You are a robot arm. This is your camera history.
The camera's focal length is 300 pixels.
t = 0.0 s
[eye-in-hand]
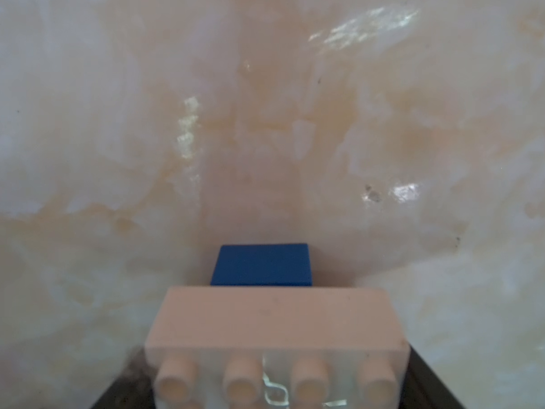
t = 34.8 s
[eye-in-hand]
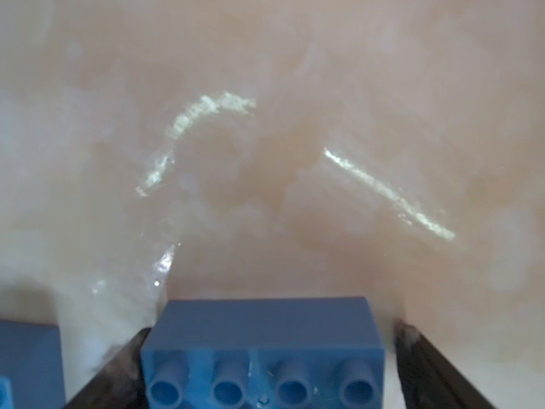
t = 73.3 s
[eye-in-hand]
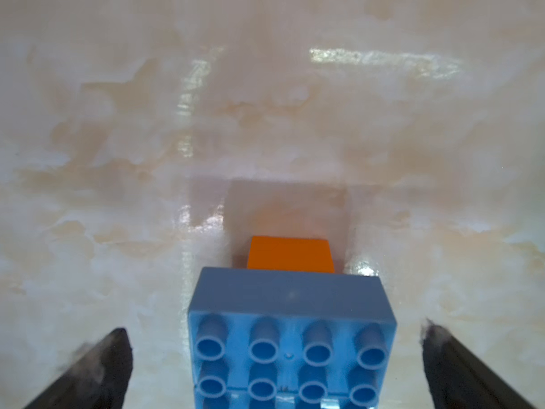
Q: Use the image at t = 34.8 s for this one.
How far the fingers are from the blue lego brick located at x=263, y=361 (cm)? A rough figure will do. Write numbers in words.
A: two centimetres
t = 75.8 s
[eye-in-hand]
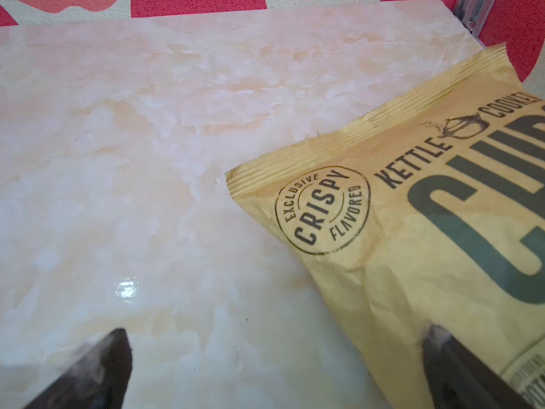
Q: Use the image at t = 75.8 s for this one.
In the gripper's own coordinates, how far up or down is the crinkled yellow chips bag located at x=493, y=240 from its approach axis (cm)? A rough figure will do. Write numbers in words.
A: two centimetres up
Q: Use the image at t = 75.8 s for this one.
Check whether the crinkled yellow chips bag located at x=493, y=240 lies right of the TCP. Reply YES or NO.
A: YES
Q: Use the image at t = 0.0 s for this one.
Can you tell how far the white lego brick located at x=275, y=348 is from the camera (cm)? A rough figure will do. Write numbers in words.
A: seven centimetres
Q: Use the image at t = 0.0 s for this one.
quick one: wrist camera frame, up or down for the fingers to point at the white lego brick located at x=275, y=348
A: up
